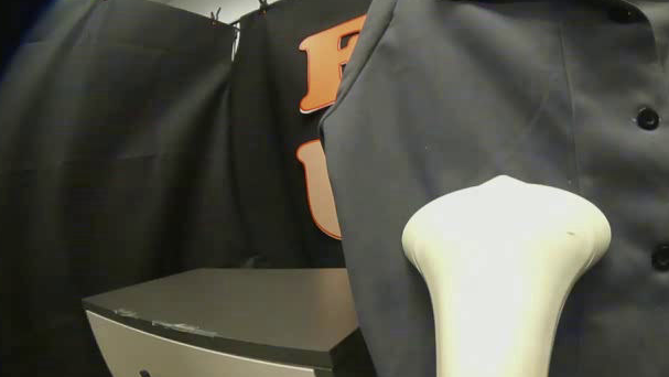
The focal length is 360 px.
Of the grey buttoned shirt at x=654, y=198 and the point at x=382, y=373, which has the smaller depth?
The grey buttoned shirt at x=654, y=198
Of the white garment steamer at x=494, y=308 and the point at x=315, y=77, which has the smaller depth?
The white garment steamer at x=494, y=308
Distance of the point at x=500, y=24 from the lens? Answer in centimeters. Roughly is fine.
About 22 cm
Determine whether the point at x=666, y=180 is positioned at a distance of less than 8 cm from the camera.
No
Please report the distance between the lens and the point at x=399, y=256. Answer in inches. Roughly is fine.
About 8 in
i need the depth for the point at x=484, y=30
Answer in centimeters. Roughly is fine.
About 22 cm
